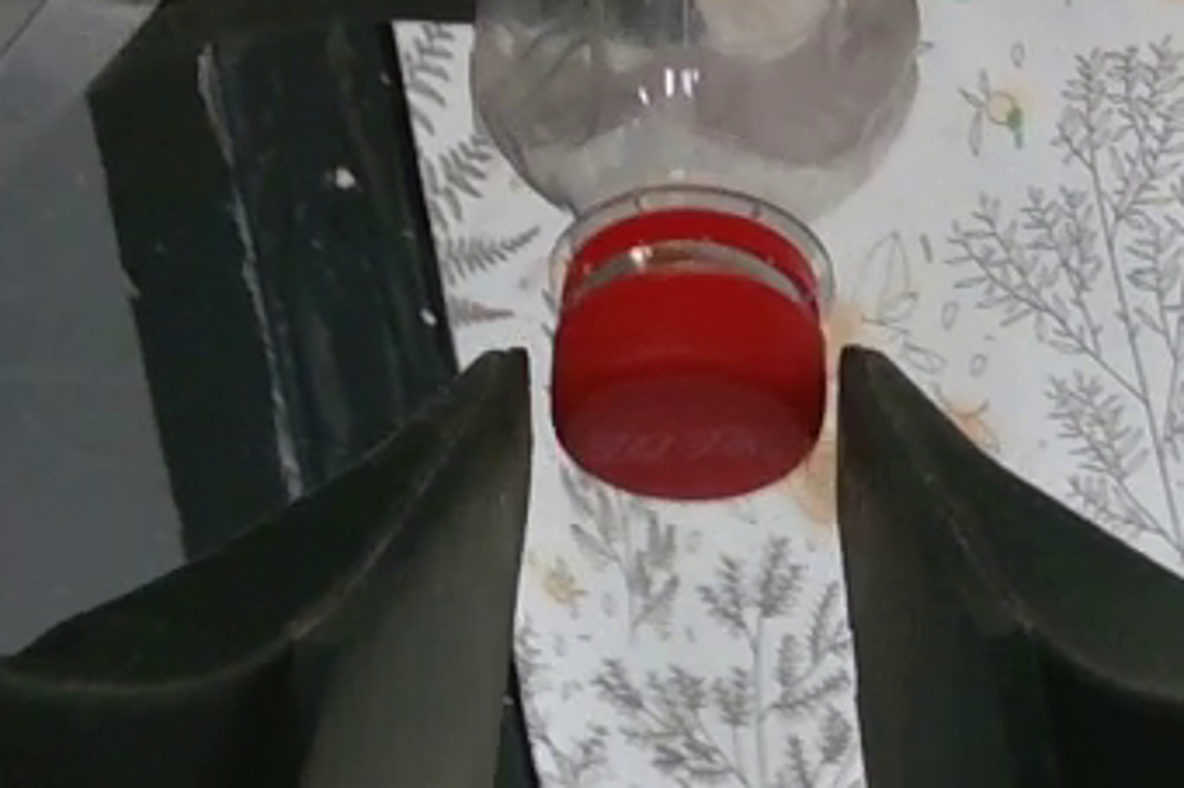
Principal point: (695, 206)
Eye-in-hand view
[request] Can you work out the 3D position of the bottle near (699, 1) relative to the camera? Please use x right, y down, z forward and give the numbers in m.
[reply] (0.000, -0.025, 0.170)
